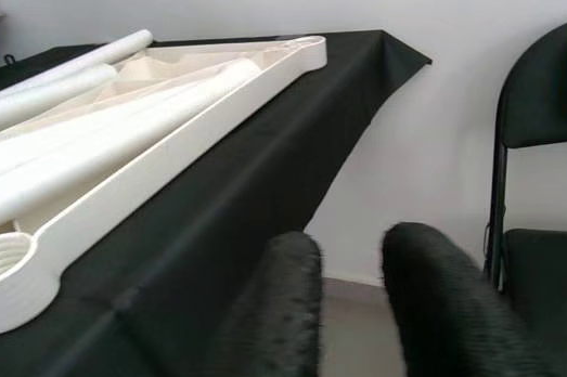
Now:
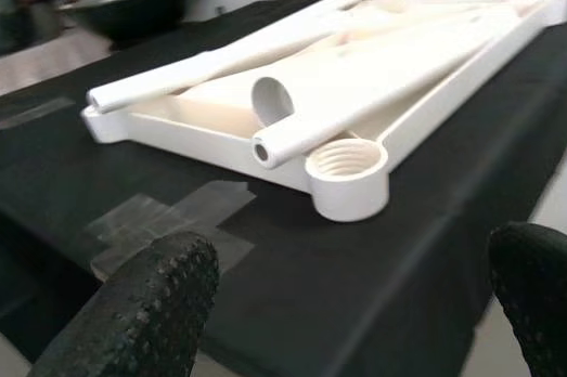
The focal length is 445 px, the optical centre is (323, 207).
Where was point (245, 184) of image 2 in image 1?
out of view
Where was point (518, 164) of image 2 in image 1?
[229, 227]
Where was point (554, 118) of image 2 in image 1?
[285, 170]
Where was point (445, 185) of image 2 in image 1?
[123, 270]
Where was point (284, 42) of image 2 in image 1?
[25, 106]
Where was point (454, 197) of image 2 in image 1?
[127, 284]
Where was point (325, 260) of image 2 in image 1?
out of view
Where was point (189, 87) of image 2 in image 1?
out of view
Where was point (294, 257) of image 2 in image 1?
out of view
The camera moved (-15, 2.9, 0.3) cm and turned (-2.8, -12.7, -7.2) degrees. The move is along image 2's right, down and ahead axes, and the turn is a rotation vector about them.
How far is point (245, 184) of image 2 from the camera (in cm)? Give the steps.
In image 1: out of view, so can't triangulate
Depth by eye: about 34.9 cm
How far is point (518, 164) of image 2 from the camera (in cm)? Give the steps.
In image 1: (229, 227)
Lens distortion: small
With the camera's turn undone = (229, 227) rotated by (2.8, 12.7, 7.2) degrees = (328, 199)
Shift in x = 328 - 518 = -190 px
Pixels from centre = 328 - 323 = 5 px
Depth = (focal length * move right - pixels from centre * move ahead) / shift = (445 * (-15) - 5 * 0.3) / (-190) = (-6675 - 1.5) / (-190) = -6676.5 / (-190) = 35.1 cm
